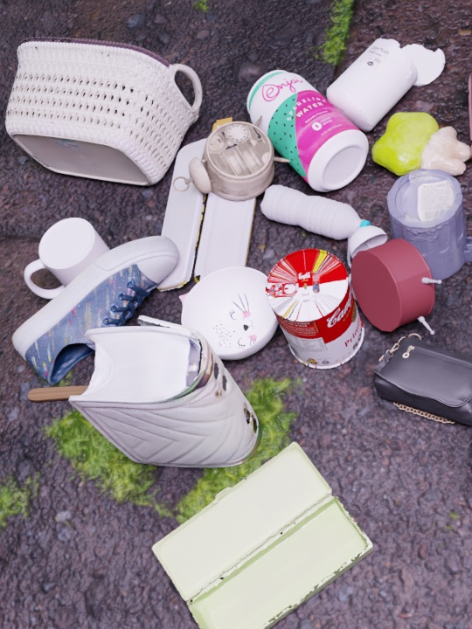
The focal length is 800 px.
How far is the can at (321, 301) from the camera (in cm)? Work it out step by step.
Edges: (292, 252), (342, 364)
Real size ≈ 13.3 cm
Apparent size = √((342 - 292)² + (364 - 252)²) = 123 px
Depth = focal length · real size / apparent size = 800 · 13.3 / 123 = 86.5 cm
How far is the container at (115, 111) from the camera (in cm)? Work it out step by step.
Edges: (5, 112), (200, 111)
Real size ≈ 26.0 cm
Apparent size = √((200 - 5)² + (112 - 111)²) = 195 px
Depth = focal length · real size / apparent size = 800 · 26.0 / 195 = 106.7 cm
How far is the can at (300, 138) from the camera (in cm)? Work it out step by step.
Edges: (257, 79), (355, 178)
Real size ≈ 17.4 cm
Apparent size = √((355 - 257)² + (178 - 79)²) = 139 px
Depth = focal length · real size / apparent size = 800 · 17.4 / 139 = 100.1 cm
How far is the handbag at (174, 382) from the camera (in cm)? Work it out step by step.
Edges: (70, 403), (250, 403)
Real size ≈ 18.3 cm
Apparent size = 250 - 70 = 180 px
Depth = focal length · real size / apparent size = 800 · 18.3 / 180 = 81.3 cm
